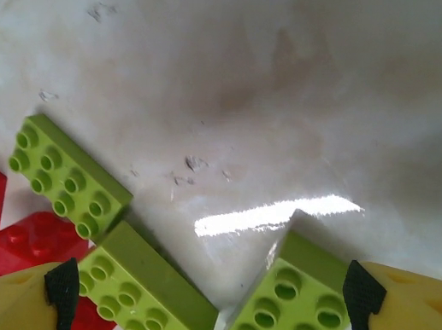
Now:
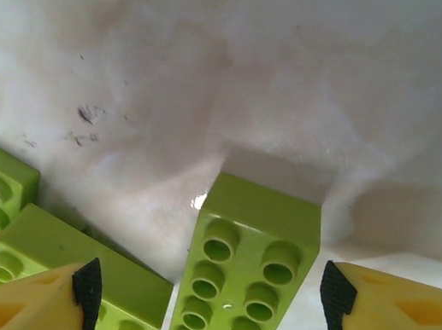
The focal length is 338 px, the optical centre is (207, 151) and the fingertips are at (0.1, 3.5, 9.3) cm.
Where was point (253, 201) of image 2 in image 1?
[315, 259]
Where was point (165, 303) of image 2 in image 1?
[212, 325]
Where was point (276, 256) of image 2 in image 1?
[330, 306]
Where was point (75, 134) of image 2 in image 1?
[175, 175]
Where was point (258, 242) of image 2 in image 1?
[317, 292]
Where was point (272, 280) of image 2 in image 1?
[323, 324]
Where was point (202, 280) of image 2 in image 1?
[264, 313]
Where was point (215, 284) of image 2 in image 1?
[274, 318]
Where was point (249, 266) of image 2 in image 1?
[303, 309]
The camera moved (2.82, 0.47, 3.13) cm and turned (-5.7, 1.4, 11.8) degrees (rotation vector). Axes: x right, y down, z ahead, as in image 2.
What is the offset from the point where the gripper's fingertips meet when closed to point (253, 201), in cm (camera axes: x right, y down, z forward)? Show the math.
Same point in image 1: (315, 259)
Lens distortion: small
Without the rotation = (315, 259) rotated by (5.7, -1.4, -11.8) degrees = (319, 200)
Shift in x = 319 - 253 = 66 px
Pixels from centre = 319 - 207 = 112 px
Depth = (focal length * move right - pixels from centre * move ahead) / shift = (338 * 2.82 - 112 * 3.13) / 66 = (953.16 - 350.56) / 66 = 602.6 / 66 = 9.1 cm
Right of the camera = (x - centre x) * depth / focal length = (253 - 207) * 9.1 / 338 = 1.2 cm
Down from the camera = (y - centre y) * depth / focal length = (201 - 151) * 9.1 / 338 = 1.3 cm
From the fingertips = (right, down, depth) - fingertips = (1.2, 1.3, 9.1) - (0.1, 3.5, 9.3) = (1.1, -2.2, -0.2) cm
Would the fingertips close on that exact spot? no
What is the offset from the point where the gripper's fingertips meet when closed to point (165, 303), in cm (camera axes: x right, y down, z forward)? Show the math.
Same point in image 1: (212, 325)
Lens distortion: small
Without the rotation = (212, 325) rotated by (5.7, -1.4, -11.8) degrees = (234, 281)
Shift in x = 234 - 165 = 69 px
Pixels from centre = 234 - 207 = 27 px
Depth = (focal length * move right - pixels from centre * move ahead) / shift = (338 * 2.82 - 27 * 3.13) / 69 = (953.16 - 84.51) / 69 = 868.65 / 69 = 12.6 cm
Right of the camera = (x - centre x) * depth / focal length = (165 - 207) * 12.6 / 338 = -1.6 cm
Down from the camera = (y - centre y) * depth / focal length = (303 - 151) * 12.6 / 338 = 5.7 cm
From the fingertips = (right, down, depth) - fingertips = (-1.6, 5.7, 12.6) - (0.1, 3.5, 9.3) = (-1.7, 2.2, 3.3) cm
Would the fingertips close on that exact spot? no
